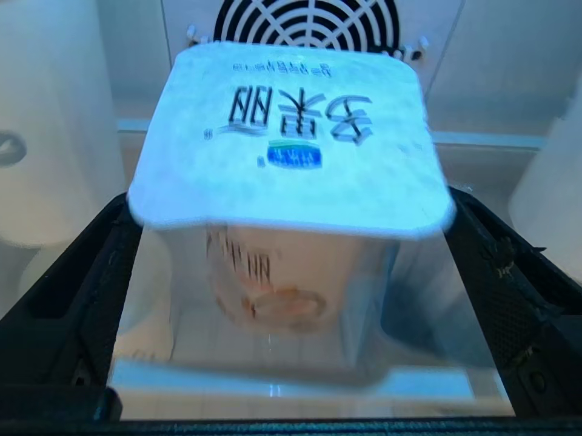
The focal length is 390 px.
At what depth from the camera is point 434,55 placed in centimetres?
16.6

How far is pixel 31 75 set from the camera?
89 millimetres

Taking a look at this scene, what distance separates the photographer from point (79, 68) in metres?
0.10

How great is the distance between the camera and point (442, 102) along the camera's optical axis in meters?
0.18

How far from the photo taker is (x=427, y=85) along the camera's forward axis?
0.577 feet

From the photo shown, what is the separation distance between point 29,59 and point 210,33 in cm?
8.8

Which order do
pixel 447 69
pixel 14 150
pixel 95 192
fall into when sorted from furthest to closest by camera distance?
1. pixel 447 69
2. pixel 95 192
3. pixel 14 150

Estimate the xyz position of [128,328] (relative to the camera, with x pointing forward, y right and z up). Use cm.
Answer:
(18.3, -7.8, -5.3)

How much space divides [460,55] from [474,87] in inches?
0.64

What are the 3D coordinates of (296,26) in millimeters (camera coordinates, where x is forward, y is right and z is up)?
(157, 2, 76)

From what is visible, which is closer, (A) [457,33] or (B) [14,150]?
(B) [14,150]

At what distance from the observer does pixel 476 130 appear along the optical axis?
185 millimetres

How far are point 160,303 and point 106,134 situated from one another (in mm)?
99

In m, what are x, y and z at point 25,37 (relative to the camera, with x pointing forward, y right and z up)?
(0.084, -0.060, 0.041)

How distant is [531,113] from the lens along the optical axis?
0.18 m

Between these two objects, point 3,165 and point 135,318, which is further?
point 135,318

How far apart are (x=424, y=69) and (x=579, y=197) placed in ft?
0.27

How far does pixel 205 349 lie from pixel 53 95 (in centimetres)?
20.2

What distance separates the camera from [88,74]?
0.11 meters

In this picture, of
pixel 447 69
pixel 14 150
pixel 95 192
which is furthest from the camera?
pixel 447 69

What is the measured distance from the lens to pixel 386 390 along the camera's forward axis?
0.11 meters
